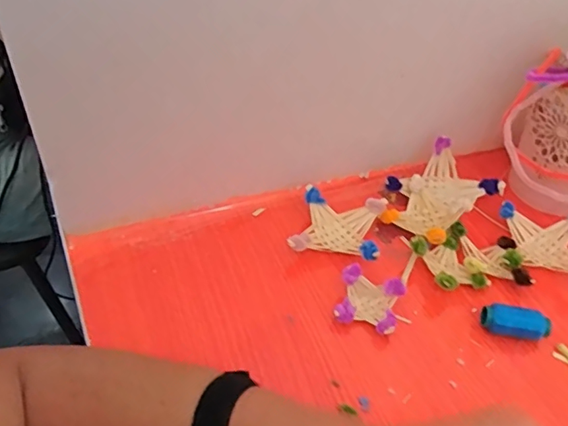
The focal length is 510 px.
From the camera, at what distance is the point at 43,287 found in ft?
3.285

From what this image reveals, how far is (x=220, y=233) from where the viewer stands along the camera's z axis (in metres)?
0.527

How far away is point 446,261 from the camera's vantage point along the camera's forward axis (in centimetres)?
50.7

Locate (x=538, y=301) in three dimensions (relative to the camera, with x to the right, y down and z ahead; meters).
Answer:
(0.242, 0.084, 0.485)

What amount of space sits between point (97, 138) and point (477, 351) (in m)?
0.550

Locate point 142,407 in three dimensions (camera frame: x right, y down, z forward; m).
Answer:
(-0.080, 0.110, 0.287)

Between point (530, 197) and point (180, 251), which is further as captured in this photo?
point (530, 197)

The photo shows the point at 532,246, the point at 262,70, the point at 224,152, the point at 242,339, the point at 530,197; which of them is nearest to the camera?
the point at 242,339

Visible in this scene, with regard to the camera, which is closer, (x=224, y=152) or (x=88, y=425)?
(x=88, y=425)

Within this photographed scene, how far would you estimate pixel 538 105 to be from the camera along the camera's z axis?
0.517 m

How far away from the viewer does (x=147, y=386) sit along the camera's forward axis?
29.7cm

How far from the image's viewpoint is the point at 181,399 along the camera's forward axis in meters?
0.289

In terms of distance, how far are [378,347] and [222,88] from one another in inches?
18.72

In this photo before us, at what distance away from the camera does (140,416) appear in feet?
0.935

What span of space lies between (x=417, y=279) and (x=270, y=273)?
0.147m

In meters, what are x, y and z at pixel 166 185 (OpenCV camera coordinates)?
(-0.198, -0.046, 0.860)

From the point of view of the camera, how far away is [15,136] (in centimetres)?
78.7

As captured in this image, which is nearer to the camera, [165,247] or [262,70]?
[165,247]

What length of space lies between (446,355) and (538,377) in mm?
76

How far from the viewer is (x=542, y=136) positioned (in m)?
0.529

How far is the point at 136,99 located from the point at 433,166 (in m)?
0.398

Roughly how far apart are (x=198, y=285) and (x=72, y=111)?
1.032 ft

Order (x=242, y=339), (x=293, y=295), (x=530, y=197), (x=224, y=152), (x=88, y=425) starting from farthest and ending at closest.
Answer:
(x=224, y=152)
(x=530, y=197)
(x=293, y=295)
(x=242, y=339)
(x=88, y=425)
